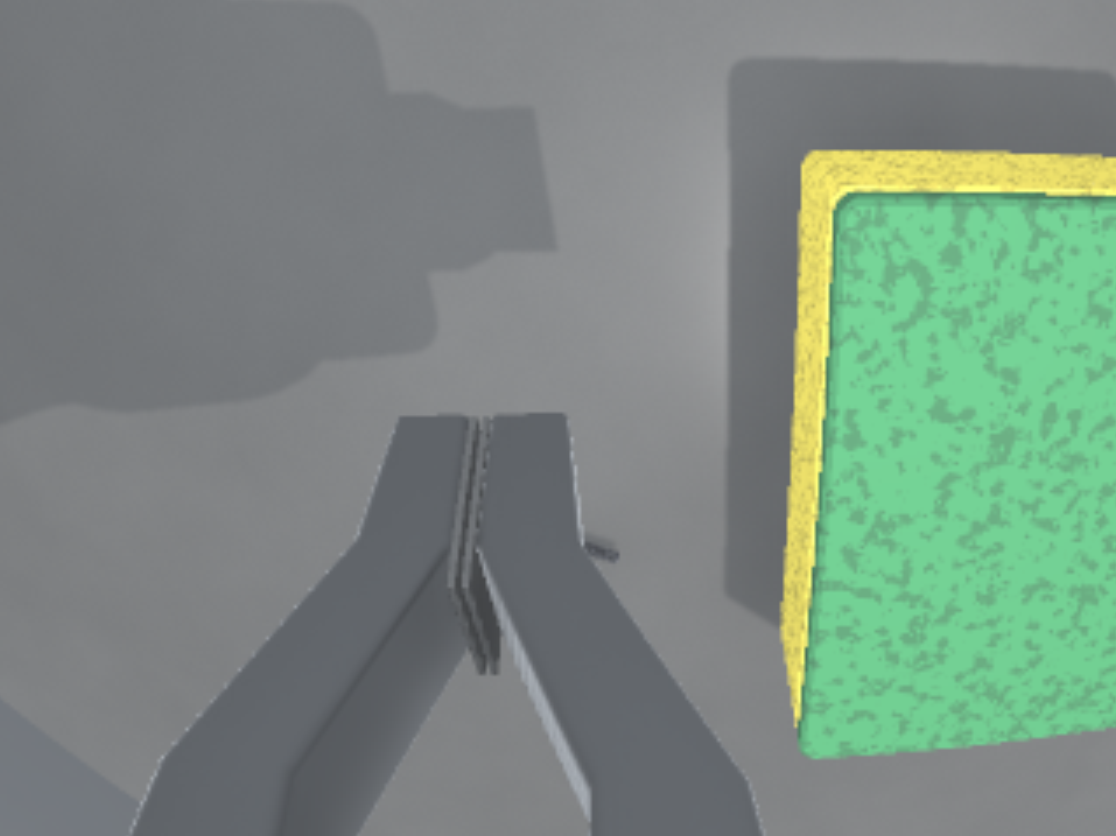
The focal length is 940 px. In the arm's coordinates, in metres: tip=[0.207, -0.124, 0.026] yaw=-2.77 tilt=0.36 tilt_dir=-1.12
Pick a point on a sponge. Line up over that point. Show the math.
Sponge: pixel (998, 438)
Spot straight below the gripper: (546, 306)
Error right in the picture ≈ 0.074 m
Error up in the picture ≈ -0.008 m
Picture right, in the arm's axes = (cos(yaw), sin(yaw)) = (cos(-2.77), sin(-2.77)) = (-0.932, -0.363)
Picture up, in the arm's axes = (-sin(yaw), cos(yaw)) = (0.363, -0.932)
Move = error right · picture right + error up · picture up = 0.074 · (-0.932, -0.363) + (-0.008) · (0.363, -0.932) = (-0.072, -0.019) m
Target = tip + move = (0.207, -0.124) + (-0.072, -0.019) = (0.135, -0.143) m
Length of the move = √((-0.072)² + (-0.019)²) = 0.074 m
Already lined up (within 0.02 m)? 0.074 ≥ 0.02, so no
